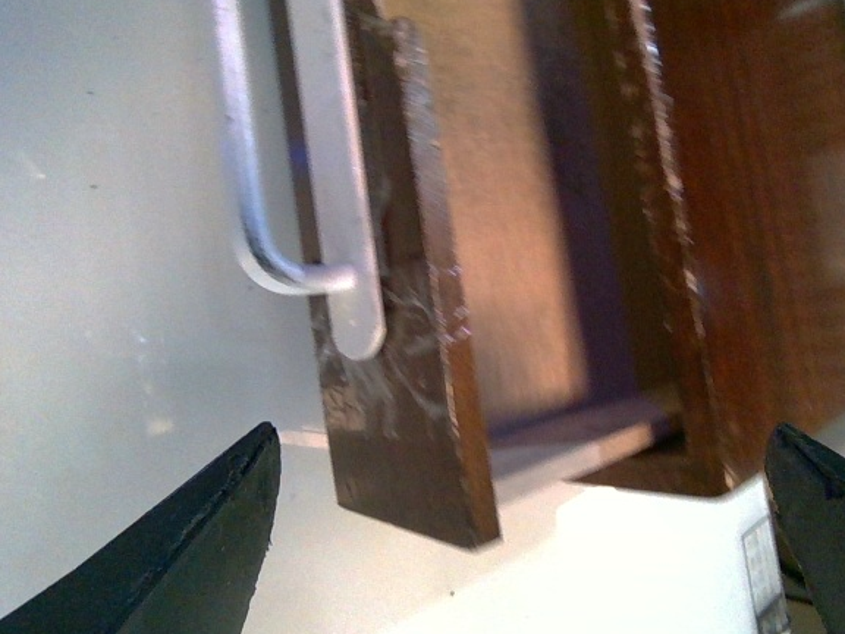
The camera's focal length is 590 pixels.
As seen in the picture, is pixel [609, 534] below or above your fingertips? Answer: below
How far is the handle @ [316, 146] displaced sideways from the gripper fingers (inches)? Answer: 2.1 to the left
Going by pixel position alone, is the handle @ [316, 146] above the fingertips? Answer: yes
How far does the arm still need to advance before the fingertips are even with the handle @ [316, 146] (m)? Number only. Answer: 0.101
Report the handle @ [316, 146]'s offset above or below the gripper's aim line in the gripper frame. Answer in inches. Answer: 1.0 up
